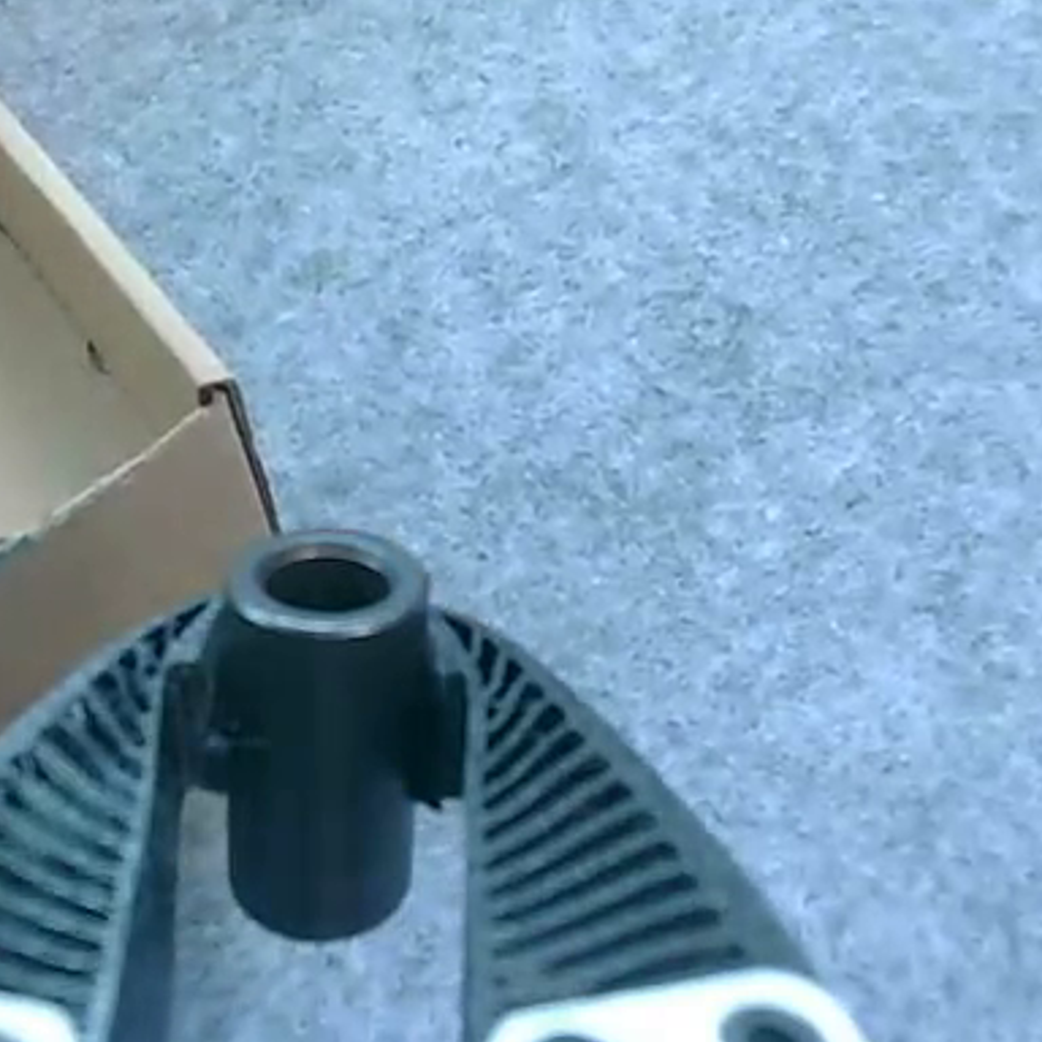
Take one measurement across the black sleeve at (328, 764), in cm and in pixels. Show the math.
Real size ≈ 4.1 cm
Endpoints: (328, 533), (328, 940)
Apparent size = 940 − 533 = 407 px
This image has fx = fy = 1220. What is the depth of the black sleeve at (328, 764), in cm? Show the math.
Distance = focal length × real size / apparent size = 1220 × 4.1 / 407 = 12.3 cm
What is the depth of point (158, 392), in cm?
18.9
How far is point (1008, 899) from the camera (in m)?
0.167
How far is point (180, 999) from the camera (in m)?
0.169
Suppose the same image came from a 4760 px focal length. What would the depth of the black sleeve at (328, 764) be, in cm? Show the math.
Distance = focal length × real size / apparent size = 4760 × 4.1 / 407 = 48.0 cm
